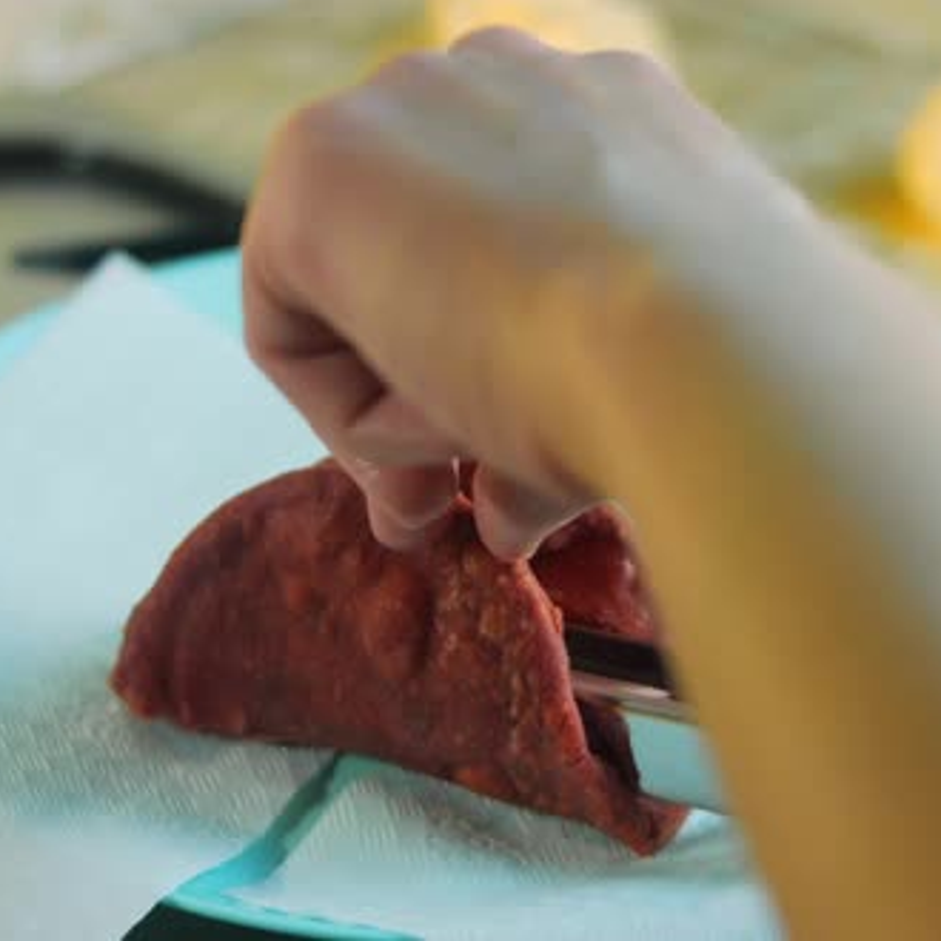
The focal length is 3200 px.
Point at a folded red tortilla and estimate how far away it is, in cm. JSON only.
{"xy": [397, 648], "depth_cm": 68.2}
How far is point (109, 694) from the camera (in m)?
0.70
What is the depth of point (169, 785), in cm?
68.1
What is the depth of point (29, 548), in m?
0.73
